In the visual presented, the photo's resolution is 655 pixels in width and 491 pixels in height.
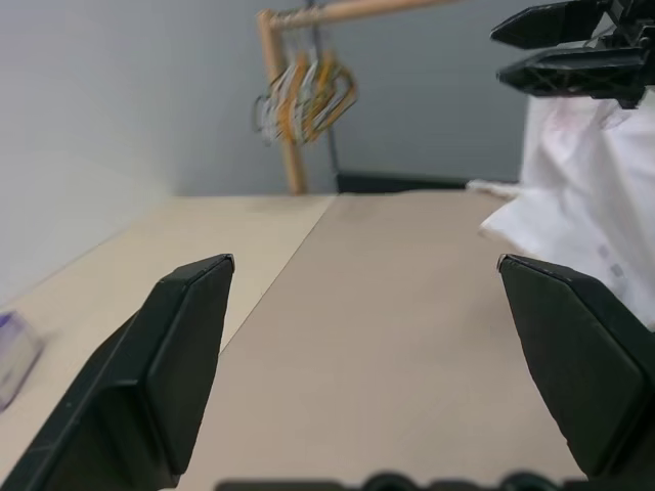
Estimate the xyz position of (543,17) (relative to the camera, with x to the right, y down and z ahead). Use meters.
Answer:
(0.153, -0.160, 0.278)

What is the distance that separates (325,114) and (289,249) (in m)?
0.274

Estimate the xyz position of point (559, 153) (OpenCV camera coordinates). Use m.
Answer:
(0.289, -0.113, 0.493)

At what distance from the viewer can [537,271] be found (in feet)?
0.292

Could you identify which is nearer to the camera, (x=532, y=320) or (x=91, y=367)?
(x=91, y=367)

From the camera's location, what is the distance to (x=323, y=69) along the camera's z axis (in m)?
0.691

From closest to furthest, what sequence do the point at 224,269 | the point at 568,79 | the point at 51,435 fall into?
the point at 51,435
the point at 224,269
the point at 568,79

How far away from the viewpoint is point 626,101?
0.724 ft

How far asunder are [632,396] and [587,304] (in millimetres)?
17

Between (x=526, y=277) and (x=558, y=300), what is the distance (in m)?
0.014

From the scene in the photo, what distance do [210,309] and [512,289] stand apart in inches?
2.87

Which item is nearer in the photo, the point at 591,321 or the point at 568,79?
the point at 591,321

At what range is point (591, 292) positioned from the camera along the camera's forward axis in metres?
0.074

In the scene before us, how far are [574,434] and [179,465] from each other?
0.239 ft

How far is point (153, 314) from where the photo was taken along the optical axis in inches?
2.71

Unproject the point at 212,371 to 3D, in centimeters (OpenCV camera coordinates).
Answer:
(-2.4, 2.7, 8.6)

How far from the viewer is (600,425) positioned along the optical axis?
68mm

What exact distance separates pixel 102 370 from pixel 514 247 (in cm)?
53.4

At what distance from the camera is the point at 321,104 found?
69.6 cm

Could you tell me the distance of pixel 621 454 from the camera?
0.064 m

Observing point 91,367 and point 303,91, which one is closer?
point 91,367

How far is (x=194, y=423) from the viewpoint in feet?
0.248

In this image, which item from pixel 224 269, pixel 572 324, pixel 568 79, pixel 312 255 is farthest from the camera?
pixel 312 255
